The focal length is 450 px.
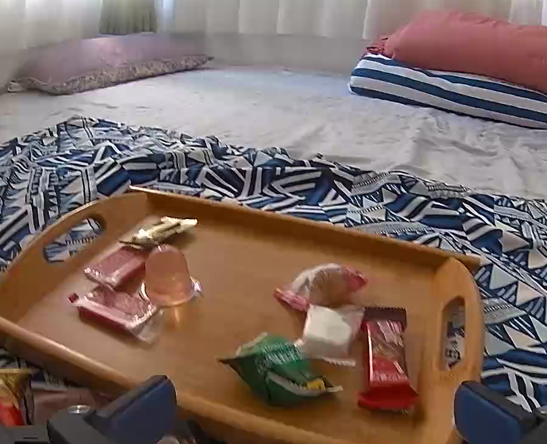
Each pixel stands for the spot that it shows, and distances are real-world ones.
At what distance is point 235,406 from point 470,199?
45.6cm

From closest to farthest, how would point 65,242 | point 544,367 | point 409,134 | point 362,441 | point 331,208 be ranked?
point 362,441
point 544,367
point 65,242
point 331,208
point 409,134

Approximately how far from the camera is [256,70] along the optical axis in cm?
167.2

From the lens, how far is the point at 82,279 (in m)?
0.377

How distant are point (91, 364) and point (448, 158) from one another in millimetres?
713

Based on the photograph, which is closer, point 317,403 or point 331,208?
point 317,403

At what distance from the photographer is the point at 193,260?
0.412 metres

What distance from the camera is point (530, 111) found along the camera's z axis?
3.699 ft

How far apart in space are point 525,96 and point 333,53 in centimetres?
76.7

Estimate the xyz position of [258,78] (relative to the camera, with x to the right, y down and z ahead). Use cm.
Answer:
(-5.5, -47.5, 146.2)

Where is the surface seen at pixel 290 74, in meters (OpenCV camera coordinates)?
(0.054, -0.525, 1.565)

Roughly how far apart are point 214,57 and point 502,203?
5.006 feet

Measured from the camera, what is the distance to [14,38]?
4.475 feet

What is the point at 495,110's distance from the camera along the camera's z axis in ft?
3.777

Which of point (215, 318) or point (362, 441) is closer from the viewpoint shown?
point (362, 441)

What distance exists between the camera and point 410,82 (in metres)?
1.227

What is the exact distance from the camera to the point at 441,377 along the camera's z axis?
0.269m

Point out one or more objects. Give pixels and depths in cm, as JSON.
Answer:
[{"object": "purple pillow", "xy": [108, 62], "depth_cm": 143.4}, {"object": "green packet", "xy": [282, 368], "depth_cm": 25.8}, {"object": "pink jelly cup", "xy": [167, 276], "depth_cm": 35.3}, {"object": "white packet", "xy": [331, 326], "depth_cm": 30.7}, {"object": "wooden tray", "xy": [261, 432], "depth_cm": 22.5}]
